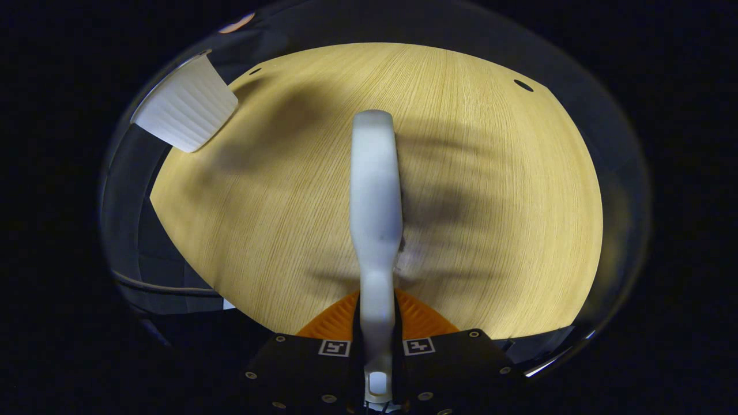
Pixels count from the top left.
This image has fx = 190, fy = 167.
Of the desktop at (x=489, y=173) and the small white broom at (x=375, y=191), the more distant from the viewpoint is the desktop.
In this image, the depth of point (x=260, y=303) is roughly 15 cm.
Point (x=491, y=232) is at a depth of 14 cm.
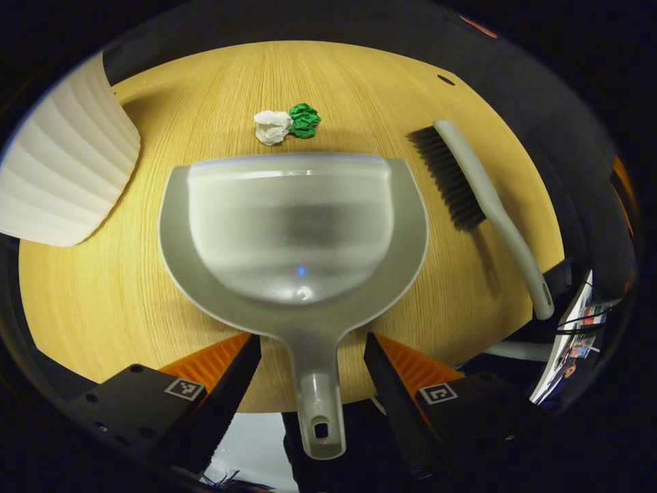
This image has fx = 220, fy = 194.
In this image, the depth of point (x=215, y=209) is roughly 15 cm.
Point (x=282, y=111) is at a depth of 18 cm.
